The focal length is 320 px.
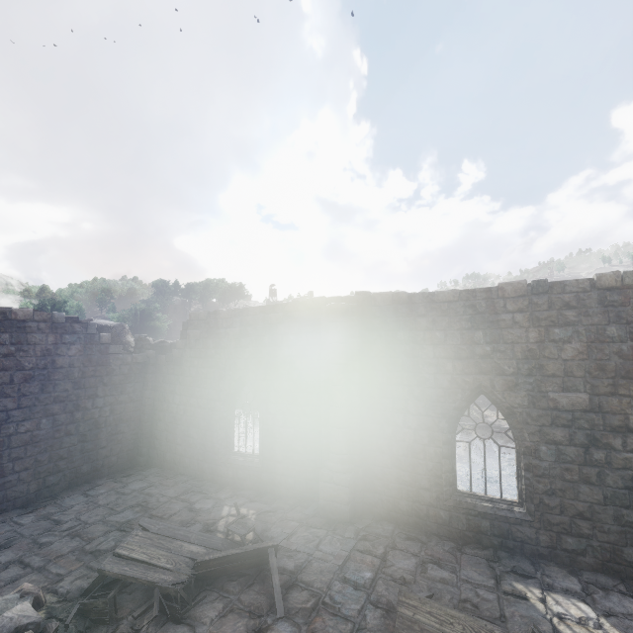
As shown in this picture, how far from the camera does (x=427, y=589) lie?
683cm

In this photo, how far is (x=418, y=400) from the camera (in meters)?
9.40

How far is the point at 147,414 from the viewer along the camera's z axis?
46.8 feet

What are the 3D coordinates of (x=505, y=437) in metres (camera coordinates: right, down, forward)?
(18.77, 12.00, 31.36)

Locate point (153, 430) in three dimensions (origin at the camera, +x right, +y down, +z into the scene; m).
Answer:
(-7.33, 5.15, 14.26)

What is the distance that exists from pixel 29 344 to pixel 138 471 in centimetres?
657

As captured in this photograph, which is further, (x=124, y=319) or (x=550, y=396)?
(x=124, y=319)

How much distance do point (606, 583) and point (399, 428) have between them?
5316 millimetres

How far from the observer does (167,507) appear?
10578mm

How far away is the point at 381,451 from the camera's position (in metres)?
9.79

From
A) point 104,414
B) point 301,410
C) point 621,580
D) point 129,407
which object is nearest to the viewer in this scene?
point 621,580

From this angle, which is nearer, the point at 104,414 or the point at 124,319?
the point at 104,414

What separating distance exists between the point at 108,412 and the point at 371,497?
1095cm

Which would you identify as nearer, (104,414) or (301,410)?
(301,410)

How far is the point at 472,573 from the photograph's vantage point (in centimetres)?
732

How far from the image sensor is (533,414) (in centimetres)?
809

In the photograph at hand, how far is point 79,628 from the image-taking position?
231 inches

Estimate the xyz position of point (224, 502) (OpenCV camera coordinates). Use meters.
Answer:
(-3.16, 6.38, 10.83)

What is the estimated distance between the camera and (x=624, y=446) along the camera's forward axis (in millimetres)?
7305

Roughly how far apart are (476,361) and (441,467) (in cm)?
315

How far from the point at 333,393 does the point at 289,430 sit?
251 centimetres

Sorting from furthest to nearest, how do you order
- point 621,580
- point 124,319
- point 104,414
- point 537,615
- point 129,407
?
1. point 124,319
2. point 129,407
3. point 104,414
4. point 621,580
5. point 537,615

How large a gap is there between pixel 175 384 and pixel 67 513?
17.7ft
